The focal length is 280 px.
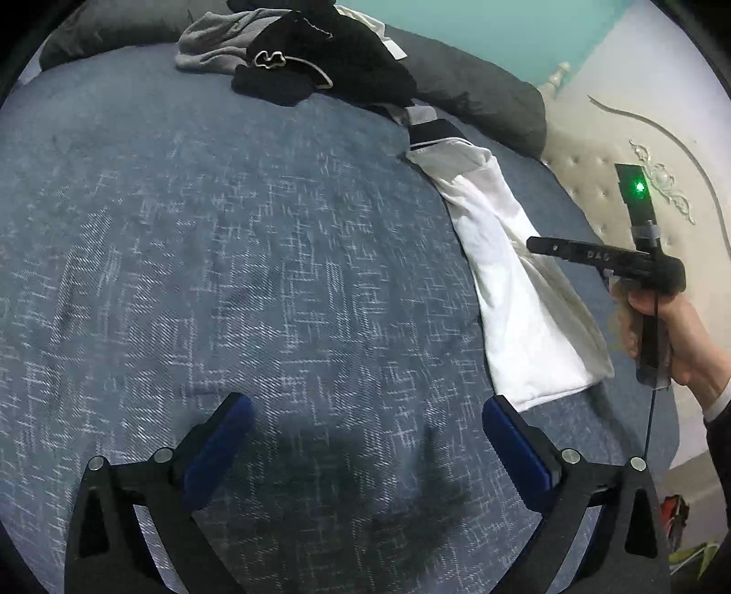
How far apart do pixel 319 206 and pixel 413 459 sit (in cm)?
18.8

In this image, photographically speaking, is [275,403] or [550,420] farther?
[550,420]

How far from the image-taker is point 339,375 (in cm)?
15.3

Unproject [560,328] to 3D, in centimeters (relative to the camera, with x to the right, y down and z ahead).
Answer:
(21.1, 1.5, 25.9)

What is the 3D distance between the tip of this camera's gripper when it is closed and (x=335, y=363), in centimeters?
3.1

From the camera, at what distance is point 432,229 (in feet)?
0.874

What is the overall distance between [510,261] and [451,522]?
0.761ft

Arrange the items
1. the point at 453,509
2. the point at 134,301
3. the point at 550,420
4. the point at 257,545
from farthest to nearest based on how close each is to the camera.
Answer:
the point at 550,420 → the point at 453,509 → the point at 134,301 → the point at 257,545

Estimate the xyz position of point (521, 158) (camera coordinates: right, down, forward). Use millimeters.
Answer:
(539, -544, 776)

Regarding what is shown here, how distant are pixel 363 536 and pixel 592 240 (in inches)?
37.61

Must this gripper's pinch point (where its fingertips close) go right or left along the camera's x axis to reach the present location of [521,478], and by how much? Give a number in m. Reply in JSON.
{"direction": "right", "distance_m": 0.050}

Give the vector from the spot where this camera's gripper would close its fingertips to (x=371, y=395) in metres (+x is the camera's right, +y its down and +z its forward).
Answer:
(0.003, 0.010, 0.025)

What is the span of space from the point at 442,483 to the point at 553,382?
154mm

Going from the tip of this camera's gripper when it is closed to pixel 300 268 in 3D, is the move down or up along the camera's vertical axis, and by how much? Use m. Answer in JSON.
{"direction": "up", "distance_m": 0.063}

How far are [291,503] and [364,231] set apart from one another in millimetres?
189

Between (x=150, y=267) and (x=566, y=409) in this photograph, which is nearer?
(x=150, y=267)

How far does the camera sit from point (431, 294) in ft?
0.703

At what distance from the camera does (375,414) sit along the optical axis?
0.497 feet

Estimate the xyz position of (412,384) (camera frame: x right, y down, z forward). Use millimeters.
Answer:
(29, 43, 171)

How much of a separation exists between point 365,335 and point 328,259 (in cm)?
5.6

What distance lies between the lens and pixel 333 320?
6.54 inches

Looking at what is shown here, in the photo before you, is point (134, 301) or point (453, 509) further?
point (453, 509)

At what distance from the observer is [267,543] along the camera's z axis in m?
0.092

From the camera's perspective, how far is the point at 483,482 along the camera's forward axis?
0.518ft

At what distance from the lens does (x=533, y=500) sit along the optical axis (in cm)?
6.2

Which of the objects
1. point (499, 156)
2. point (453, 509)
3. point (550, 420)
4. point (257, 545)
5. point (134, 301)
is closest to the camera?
point (257, 545)

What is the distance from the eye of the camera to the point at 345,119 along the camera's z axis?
34.1 cm
